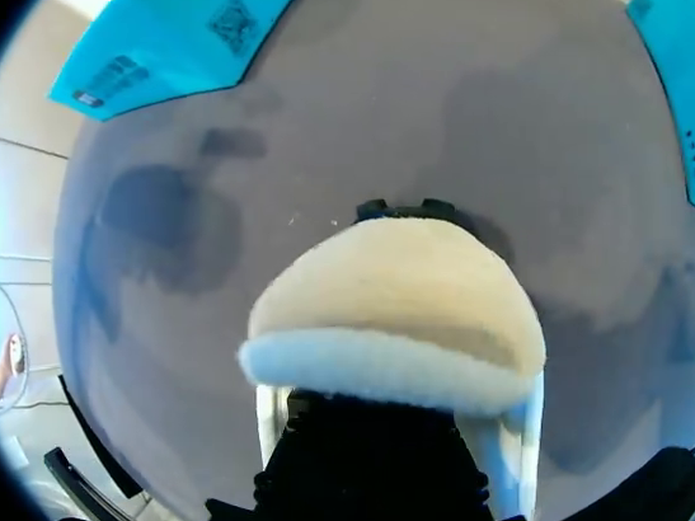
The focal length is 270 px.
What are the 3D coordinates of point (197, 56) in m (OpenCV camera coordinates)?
(-0.116, -0.147, 0.131)

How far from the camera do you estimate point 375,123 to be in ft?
0.477

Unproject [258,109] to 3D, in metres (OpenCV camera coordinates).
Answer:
(-0.068, -0.109, 0.167)

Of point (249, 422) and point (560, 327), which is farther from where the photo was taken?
point (249, 422)

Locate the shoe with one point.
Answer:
[393,309]

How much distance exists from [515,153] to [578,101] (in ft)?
0.271

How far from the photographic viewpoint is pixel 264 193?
16.2 cm

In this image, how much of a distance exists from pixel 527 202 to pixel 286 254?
14.4cm

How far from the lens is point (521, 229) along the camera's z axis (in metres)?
0.124

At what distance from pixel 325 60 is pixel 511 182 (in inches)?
6.02

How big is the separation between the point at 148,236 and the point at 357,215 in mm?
196

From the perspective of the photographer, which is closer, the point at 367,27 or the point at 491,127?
the point at 491,127

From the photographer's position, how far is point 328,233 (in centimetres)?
15.2

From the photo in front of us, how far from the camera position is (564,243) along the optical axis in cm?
11.6

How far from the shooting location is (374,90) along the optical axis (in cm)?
14.6

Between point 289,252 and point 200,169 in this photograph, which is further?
point 200,169

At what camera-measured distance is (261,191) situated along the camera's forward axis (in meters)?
0.163

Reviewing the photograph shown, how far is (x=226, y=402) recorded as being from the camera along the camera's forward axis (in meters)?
0.170
